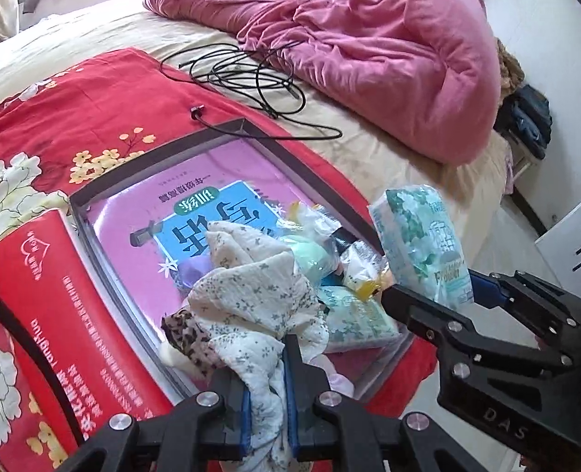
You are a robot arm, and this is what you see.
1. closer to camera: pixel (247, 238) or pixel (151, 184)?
pixel (247, 238)
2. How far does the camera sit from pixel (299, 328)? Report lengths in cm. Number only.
12.0
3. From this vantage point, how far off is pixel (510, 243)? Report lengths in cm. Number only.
138.5
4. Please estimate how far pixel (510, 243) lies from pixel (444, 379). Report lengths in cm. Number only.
185.1
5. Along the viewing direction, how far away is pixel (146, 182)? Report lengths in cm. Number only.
27.0
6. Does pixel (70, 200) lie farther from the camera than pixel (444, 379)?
Yes.
